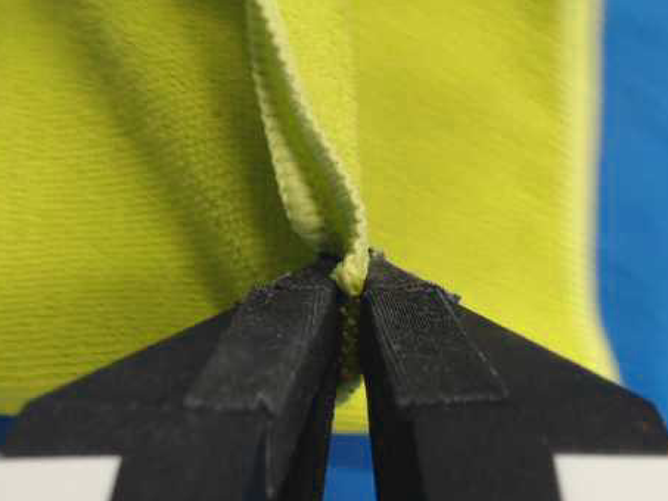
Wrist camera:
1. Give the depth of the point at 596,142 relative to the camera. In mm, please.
219 mm.
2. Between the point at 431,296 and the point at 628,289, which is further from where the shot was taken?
The point at 628,289.
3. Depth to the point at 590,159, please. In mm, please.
217 mm.
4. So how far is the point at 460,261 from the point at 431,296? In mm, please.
85 mm.
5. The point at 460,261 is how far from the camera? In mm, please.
200 mm.
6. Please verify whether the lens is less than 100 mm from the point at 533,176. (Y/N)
N.
